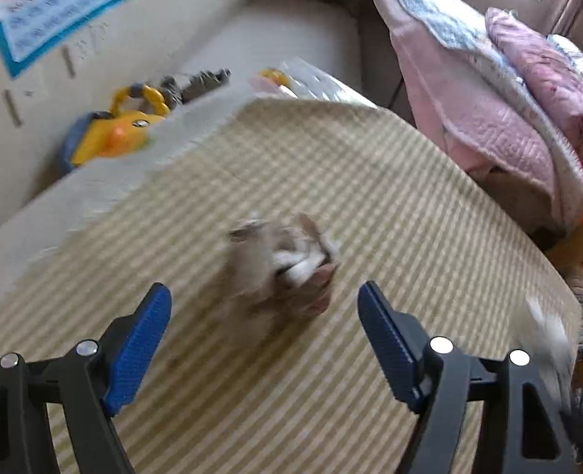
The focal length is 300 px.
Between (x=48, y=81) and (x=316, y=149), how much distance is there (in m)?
0.572

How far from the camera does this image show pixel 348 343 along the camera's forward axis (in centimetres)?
18.7

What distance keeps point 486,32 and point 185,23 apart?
3.795 ft

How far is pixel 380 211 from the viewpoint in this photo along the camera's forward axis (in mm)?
244

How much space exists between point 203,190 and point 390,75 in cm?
122.0

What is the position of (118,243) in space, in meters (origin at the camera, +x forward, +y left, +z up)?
(0.181, 0.118, -0.006)

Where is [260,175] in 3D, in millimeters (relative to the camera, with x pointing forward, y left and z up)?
(233, 24, 49)

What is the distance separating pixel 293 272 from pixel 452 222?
204mm

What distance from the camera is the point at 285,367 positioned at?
0.171m

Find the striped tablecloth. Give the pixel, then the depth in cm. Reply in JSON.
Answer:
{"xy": [365, 195], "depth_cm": 24.8}

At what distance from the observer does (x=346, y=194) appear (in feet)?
0.800

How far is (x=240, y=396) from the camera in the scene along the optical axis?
0.514 ft

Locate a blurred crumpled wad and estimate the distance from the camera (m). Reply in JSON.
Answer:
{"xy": [284, 265], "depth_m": 0.133}

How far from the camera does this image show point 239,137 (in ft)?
0.807

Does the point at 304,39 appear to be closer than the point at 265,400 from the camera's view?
No

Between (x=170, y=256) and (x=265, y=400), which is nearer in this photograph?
(x=265, y=400)

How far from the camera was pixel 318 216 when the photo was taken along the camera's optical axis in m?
0.227

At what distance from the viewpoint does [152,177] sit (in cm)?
21.0

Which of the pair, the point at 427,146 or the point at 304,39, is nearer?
the point at 427,146
